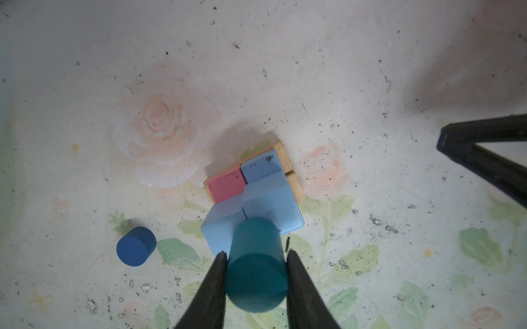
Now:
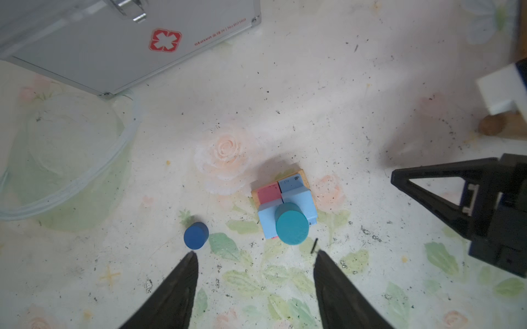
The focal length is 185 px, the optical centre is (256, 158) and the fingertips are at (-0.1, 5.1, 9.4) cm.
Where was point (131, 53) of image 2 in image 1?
out of view
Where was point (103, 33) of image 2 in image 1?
out of view
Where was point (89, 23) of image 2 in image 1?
out of view
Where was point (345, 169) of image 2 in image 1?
[348, 134]
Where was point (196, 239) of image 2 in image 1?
[134, 254]
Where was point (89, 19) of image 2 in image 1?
out of view
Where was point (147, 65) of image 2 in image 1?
out of view
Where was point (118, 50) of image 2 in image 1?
out of view
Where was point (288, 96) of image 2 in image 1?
[251, 13]
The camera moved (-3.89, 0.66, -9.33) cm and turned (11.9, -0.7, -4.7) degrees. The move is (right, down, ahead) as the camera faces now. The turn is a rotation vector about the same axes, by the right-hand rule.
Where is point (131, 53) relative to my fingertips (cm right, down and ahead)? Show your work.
In image 1: out of view, so can't triangulate
Estimated depth ≈ 21.7 cm
Right of the camera ≈ -14.7 cm
Down from the camera ≈ -11.6 cm
From the fingertips = (right, down, depth) − fingertips = (-14.7, -11.6, 21.7) − (-0.1, 5.1, 9.4) = (-14.6, -16.7, 12.3) cm
If I closed now, would that point be between the fingertips? no
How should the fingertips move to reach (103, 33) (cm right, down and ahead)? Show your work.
In image 1: out of view, so can't triangulate
Estimated depth ≈ 18.2 cm
Right of the camera ≈ -15.1 cm
Down from the camera ≈ -11.5 cm
From the fingertips = (right, down, depth) − fingertips = (-15.1, -11.5, 18.2) − (-0.1, 5.1, 9.4) = (-15.0, -16.6, 8.8) cm
If I closed now, would that point be between the fingertips? no
